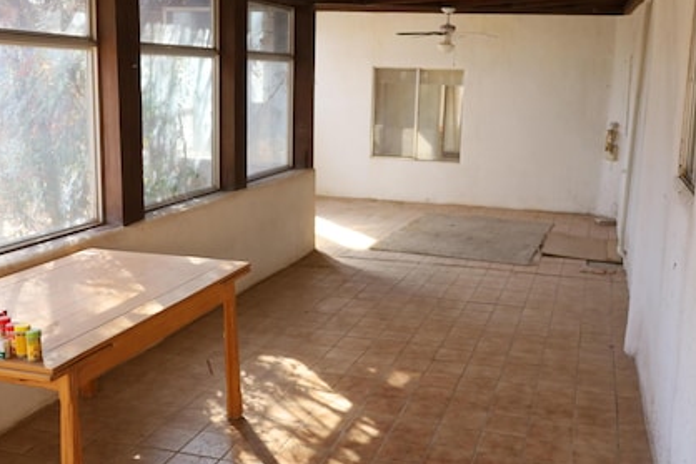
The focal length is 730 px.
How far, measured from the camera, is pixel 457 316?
517cm

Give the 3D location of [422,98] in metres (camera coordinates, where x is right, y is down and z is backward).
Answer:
(1.00, -1.79, -9.61)

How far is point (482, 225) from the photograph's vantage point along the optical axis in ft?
27.1

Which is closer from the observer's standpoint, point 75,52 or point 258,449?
point 258,449

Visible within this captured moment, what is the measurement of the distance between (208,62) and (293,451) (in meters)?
3.09

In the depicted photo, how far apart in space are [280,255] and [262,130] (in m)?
1.09

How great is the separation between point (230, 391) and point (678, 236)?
7.16 feet

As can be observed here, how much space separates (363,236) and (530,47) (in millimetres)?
3430

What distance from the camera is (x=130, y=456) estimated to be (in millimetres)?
3310

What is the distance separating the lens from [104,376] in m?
4.11

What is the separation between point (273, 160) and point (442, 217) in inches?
113

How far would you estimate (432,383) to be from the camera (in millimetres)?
4050

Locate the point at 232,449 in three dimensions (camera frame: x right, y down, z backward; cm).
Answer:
(-51, 97, -336)

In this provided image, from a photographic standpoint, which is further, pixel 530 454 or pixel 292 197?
pixel 292 197

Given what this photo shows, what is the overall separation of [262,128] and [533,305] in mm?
2729

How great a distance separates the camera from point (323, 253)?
6.92 meters

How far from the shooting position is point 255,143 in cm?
624

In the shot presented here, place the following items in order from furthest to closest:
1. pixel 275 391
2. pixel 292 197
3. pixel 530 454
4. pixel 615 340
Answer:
pixel 292 197 > pixel 615 340 > pixel 275 391 > pixel 530 454

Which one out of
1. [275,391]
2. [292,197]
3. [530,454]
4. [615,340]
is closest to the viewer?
[530,454]

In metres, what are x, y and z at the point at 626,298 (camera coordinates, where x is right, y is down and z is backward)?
(2.17, 0.52, -5.58)

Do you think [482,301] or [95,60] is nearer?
[95,60]

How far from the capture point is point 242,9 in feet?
17.7

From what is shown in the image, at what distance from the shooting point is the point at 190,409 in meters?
3.75
